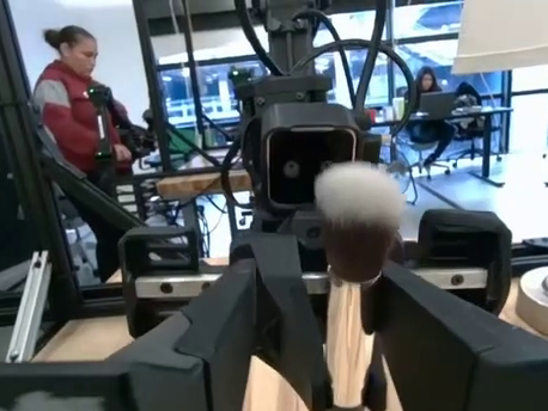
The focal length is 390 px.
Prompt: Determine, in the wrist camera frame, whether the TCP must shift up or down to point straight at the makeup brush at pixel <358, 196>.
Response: up

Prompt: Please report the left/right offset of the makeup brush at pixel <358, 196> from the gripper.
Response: right: 0.4 centimetres

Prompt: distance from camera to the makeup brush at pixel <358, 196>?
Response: 7.7 centimetres

